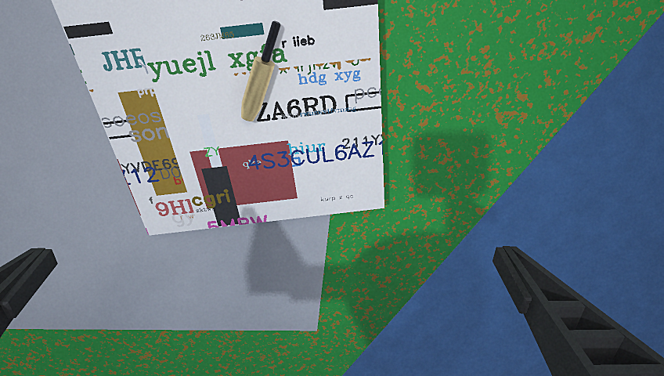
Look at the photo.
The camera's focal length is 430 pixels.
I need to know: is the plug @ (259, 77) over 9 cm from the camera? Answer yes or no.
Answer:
yes
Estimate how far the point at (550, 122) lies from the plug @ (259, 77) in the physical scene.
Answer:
about 17.6 cm
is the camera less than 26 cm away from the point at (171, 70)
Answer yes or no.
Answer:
yes
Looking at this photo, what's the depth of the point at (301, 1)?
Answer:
about 18.7 cm
